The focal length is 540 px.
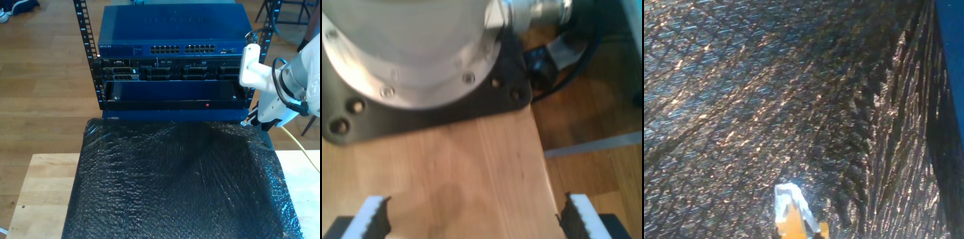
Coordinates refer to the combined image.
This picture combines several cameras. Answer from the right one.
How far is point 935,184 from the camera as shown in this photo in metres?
0.343

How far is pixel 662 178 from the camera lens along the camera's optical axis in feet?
0.979

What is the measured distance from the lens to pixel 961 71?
394 mm

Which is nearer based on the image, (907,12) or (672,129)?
(672,129)

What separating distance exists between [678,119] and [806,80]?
0.077 metres

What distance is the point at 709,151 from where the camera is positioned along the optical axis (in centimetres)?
30.6

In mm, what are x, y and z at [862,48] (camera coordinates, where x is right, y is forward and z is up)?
(36, 333, 43)

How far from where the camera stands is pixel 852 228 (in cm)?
32.4

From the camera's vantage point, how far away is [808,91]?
0.323 m

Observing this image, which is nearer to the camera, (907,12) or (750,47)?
(750,47)

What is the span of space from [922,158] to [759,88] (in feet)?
0.364

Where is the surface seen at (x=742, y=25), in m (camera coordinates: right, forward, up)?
(-0.035, 0.313, 0.054)

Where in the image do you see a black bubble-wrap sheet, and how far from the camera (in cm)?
(688, 105), 30.4 cm

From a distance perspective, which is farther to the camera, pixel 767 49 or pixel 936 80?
pixel 936 80

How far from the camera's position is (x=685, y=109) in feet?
0.996

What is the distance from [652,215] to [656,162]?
29mm

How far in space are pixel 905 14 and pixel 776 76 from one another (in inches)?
3.60

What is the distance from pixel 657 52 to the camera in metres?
0.300
